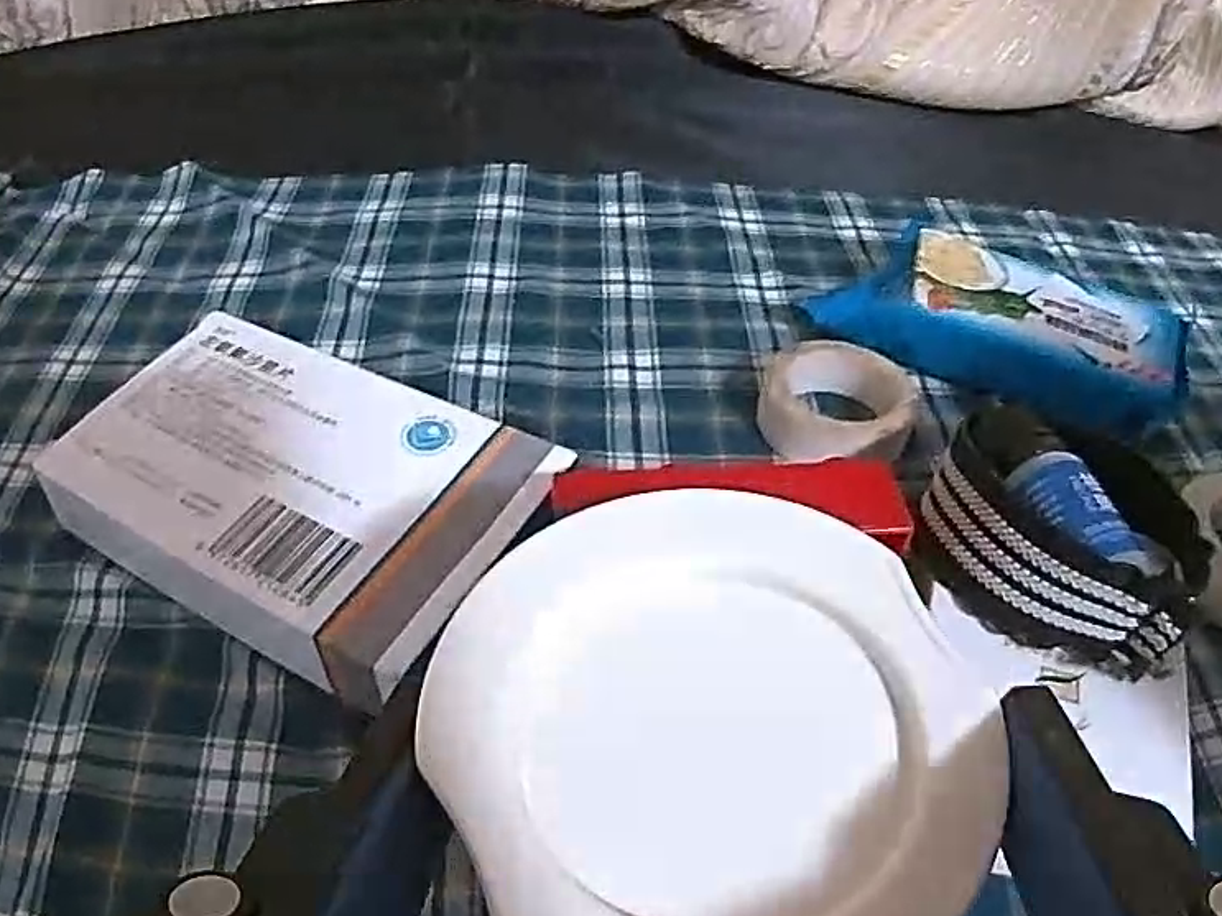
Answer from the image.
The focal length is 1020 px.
Reading the picture as a north-up map, is the small blue bottle seen at (x=1078, y=504) further south than the white card seen at (x=1138, y=744)? -> No.
Is it false that the white card seen at (x=1138, y=744) is closer to the camera than the blue packet seen at (x=1007, y=324)? -> No.
Compared with the spot now at the image centre, does the small blue bottle seen at (x=1078, y=504) slip out of the picture later or earlier when the camera turns right? -> Later.
Which side of the photo is the white medicine box seen at (x=308, y=497) on, left or right? -> Left.
